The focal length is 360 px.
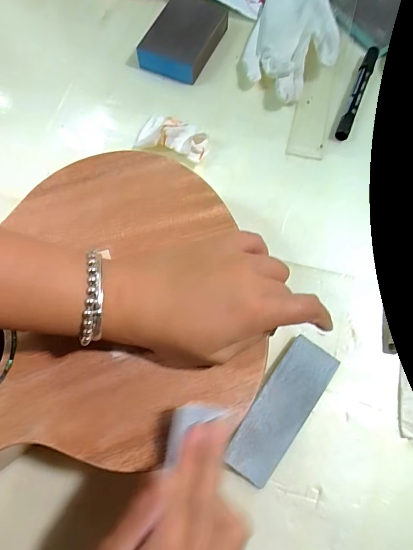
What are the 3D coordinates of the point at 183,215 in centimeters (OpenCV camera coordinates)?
(-1.7, -4.5, 27.3)

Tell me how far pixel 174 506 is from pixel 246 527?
50mm

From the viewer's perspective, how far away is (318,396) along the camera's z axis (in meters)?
0.304

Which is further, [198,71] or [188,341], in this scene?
[198,71]

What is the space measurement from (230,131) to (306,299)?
242 mm

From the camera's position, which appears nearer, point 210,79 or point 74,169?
point 74,169

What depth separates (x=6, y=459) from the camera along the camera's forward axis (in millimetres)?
291

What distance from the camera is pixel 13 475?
11.44 inches

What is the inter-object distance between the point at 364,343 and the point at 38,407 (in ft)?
0.862

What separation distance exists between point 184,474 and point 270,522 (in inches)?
4.69

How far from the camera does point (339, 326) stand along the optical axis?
0.325m

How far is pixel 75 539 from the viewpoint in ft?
0.913

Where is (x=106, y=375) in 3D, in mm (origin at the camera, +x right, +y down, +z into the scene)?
(-66, 67, 242)

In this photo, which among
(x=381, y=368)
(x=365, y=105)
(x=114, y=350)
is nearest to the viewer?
(x=114, y=350)

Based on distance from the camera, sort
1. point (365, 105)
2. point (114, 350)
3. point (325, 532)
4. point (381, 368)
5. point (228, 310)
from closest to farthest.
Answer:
point (228, 310)
point (114, 350)
point (325, 532)
point (381, 368)
point (365, 105)

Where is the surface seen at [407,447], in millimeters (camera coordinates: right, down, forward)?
(163, 140, 295)

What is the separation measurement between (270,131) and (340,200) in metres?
0.107

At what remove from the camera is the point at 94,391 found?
23.9 centimetres

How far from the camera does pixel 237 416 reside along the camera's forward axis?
9.19 inches

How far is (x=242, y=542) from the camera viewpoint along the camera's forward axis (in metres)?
0.215

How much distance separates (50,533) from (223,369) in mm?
194

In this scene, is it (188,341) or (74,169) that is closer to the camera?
(188,341)

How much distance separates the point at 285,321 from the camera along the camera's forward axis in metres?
0.220
